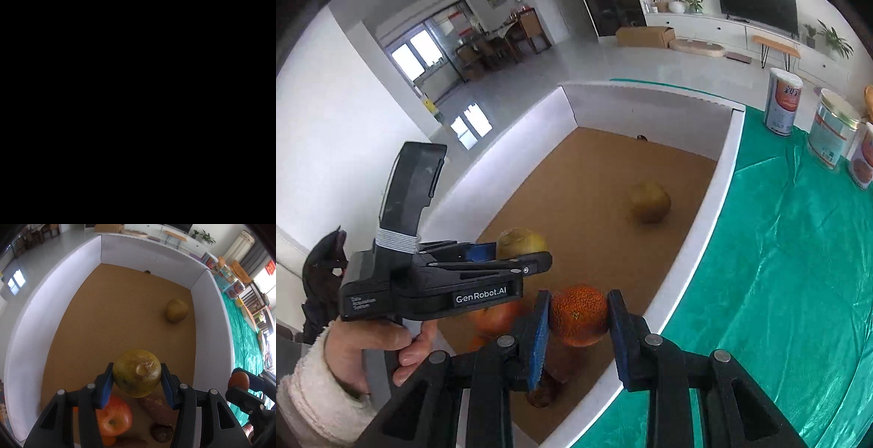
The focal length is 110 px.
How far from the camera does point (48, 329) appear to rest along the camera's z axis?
5.20 inches

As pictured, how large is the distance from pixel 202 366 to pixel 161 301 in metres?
0.17

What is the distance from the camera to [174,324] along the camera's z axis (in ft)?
0.70

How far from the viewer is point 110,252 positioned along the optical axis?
202mm

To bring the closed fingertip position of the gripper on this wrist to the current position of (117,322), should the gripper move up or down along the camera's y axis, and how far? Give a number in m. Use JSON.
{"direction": "up", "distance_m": 0.064}

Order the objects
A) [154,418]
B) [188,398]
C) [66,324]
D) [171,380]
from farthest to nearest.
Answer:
[66,324], [154,418], [171,380], [188,398]

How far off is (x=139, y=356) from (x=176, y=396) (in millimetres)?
49

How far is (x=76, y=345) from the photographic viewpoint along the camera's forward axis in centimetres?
16.0

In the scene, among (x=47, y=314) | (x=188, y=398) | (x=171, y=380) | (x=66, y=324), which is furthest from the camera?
(x=66, y=324)

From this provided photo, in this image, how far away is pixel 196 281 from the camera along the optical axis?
239 mm

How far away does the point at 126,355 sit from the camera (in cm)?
10.0

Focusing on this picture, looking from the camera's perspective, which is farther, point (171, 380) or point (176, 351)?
point (176, 351)

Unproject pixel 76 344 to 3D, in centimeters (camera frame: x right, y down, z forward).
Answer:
(-10.3, 1.0, 16.1)

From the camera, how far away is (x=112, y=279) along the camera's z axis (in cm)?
22.1

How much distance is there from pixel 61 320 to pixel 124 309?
12.8 centimetres

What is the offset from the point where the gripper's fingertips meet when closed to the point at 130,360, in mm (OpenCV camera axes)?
(-5, -15, -37)

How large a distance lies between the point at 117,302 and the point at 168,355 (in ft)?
0.47

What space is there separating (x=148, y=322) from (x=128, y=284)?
0.349 feet

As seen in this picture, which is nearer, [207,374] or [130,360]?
[130,360]

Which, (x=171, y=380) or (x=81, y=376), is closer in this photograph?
(x=171, y=380)

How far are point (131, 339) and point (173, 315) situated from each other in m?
0.09

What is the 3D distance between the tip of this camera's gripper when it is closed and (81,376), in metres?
0.09

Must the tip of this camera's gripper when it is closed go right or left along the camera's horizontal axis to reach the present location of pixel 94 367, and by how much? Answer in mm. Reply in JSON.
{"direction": "left", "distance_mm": 67}

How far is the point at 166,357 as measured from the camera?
0.19 metres

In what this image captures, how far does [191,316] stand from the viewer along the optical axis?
0.766 ft

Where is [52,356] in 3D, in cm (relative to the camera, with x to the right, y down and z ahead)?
(-14.9, 3.2, 14.3)

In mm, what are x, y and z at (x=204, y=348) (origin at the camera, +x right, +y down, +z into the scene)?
(137, 20, 183)
